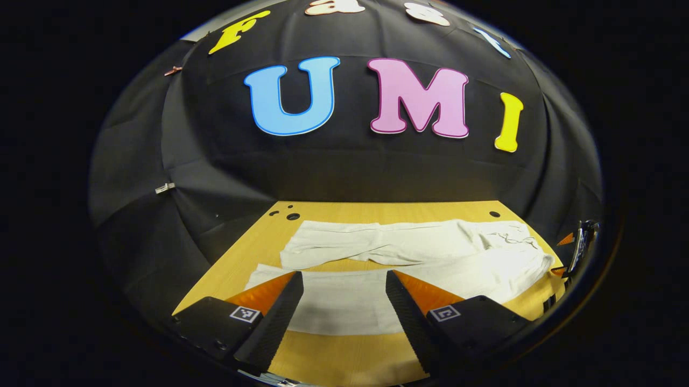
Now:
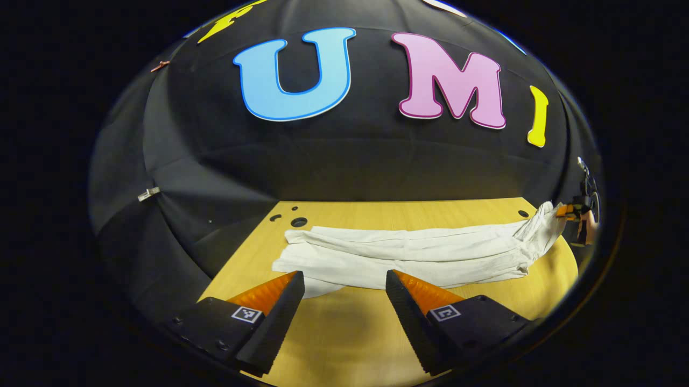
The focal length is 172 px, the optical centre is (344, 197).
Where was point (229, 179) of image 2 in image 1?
[236, 180]
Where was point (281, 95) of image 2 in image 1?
[282, 115]
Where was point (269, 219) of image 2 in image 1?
[268, 214]
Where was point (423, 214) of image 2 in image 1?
[397, 213]
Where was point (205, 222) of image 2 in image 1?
[213, 216]
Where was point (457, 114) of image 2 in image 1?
[420, 128]
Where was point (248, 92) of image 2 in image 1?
[256, 110]
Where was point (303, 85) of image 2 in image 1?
[299, 107]
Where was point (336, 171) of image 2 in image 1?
[323, 176]
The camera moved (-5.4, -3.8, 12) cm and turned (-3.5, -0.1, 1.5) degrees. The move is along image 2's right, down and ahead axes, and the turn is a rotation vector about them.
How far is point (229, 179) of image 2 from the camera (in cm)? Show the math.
In image 1: (236, 180)
Lens distortion: too large to triangulate
Estimated depth: about 54.1 cm
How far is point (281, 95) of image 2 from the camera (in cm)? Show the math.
In image 1: (282, 115)
Lens distortion: too large to triangulate
Estimated depth: about 34.0 cm
